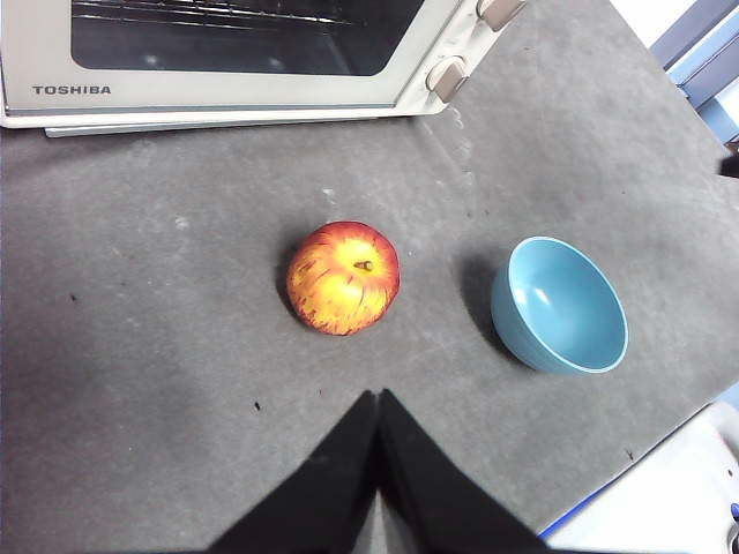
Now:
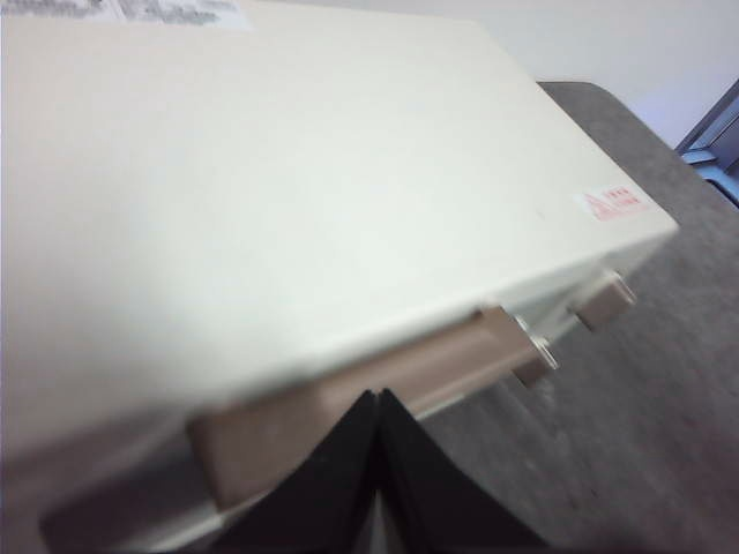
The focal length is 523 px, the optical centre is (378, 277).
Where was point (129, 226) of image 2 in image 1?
out of view
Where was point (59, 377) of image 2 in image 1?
out of view
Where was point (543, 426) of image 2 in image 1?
[456, 163]
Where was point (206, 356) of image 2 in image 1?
out of view
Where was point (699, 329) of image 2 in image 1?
[606, 143]
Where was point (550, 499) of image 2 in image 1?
[451, 205]
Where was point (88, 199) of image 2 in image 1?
out of view
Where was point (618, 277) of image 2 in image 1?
out of view
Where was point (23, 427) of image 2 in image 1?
out of view
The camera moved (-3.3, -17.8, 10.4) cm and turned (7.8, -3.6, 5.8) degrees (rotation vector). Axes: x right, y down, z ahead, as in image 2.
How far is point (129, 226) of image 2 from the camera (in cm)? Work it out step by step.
Match in image 1: out of view, so can't triangulate
Estimated depth ≈ 17.2 cm
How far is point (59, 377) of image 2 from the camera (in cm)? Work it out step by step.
Match in image 1: out of view, so can't triangulate
Estimated depth ≈ 13.4 cm
